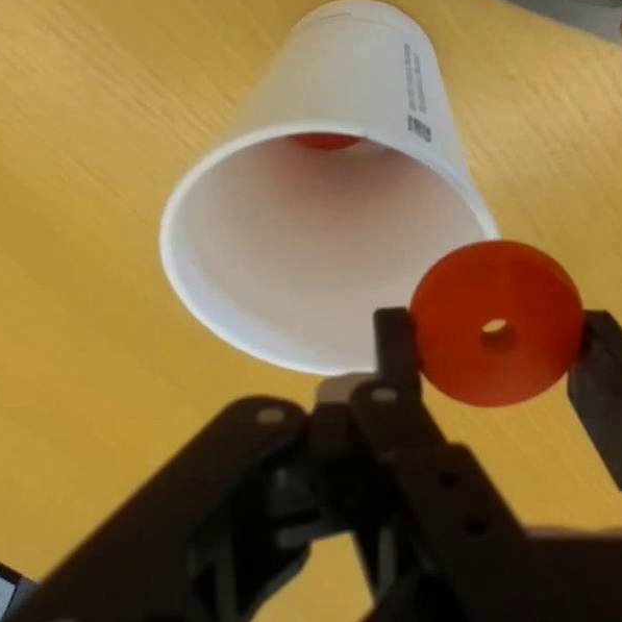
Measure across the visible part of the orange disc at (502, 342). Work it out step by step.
Real size ~ 3.4 cm
Opposite edges: (482, 241), (515, 404)
Apparent size = sqrt((515 - 482)**2 + (404 - 241)**2) = 166 px
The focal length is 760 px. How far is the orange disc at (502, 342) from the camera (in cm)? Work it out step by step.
Depth = focal length * real size / apparent size = 760 * 3.4 / 166 = 15.6 cm
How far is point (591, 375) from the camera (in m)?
0.156
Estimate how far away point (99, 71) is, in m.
0.291
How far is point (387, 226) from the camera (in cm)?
26.6
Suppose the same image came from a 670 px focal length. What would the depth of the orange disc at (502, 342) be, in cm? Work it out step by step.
Depth = focal length * real size / apparent size = 670 * 3.4 / 166 = 13.7 cm
